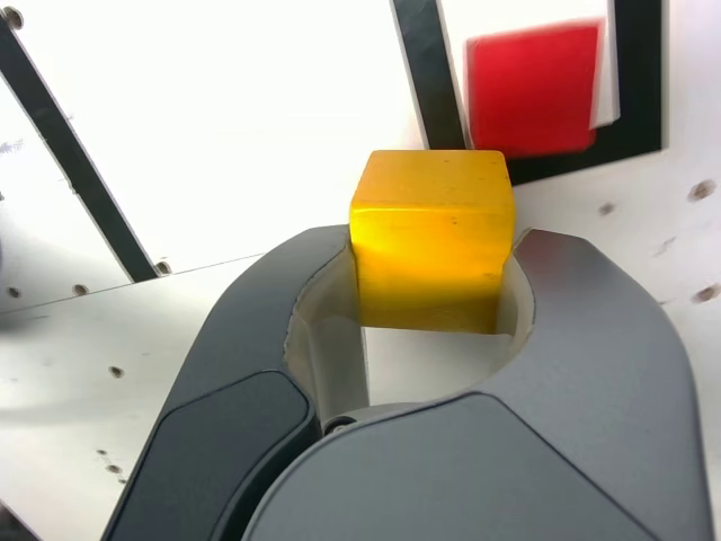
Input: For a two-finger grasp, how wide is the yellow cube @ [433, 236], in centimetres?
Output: 3.9
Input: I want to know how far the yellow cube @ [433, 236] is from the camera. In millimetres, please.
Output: 105
